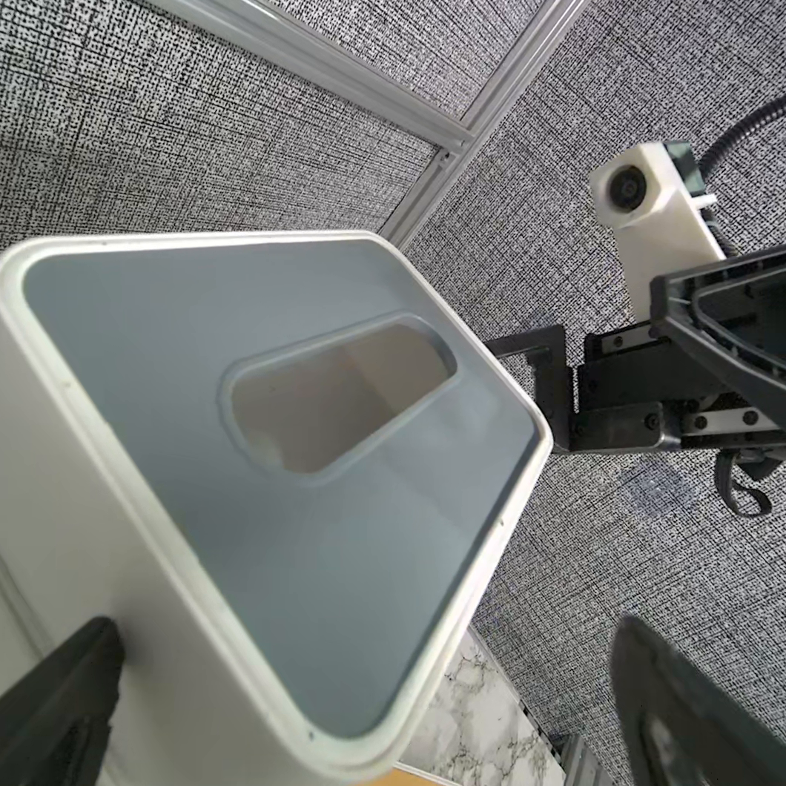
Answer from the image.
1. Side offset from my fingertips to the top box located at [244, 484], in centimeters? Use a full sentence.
Laterally, the top box located at [244, 484] lies away from the gripper tips by 2.4 centimeters to the left.
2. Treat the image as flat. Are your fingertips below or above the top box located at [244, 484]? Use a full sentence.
In the image, the fingertips are below the top box located at [244, 484].
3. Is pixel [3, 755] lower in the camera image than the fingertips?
Yes.
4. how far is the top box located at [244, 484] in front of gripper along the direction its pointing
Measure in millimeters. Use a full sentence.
Only counting the approach direction, the top box located at [244, 484] is forward of the fingertip plane by 23 millimeters.
